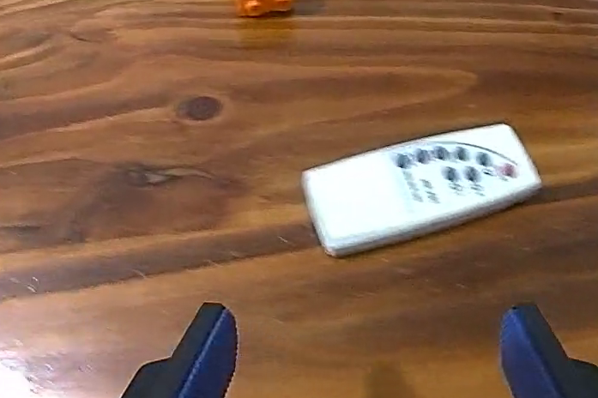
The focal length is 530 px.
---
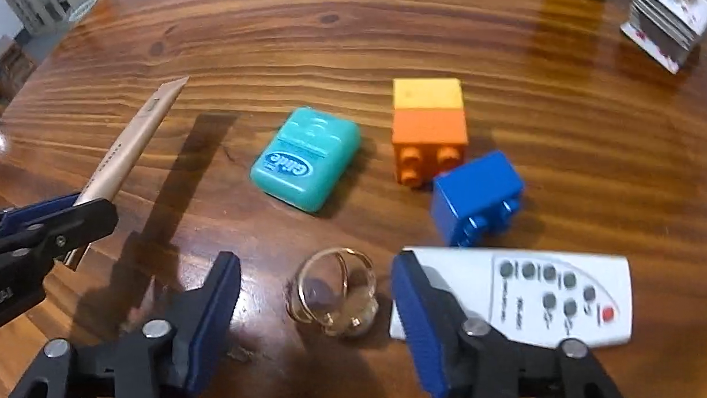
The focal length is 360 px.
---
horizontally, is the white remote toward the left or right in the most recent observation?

right

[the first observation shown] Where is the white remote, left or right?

right

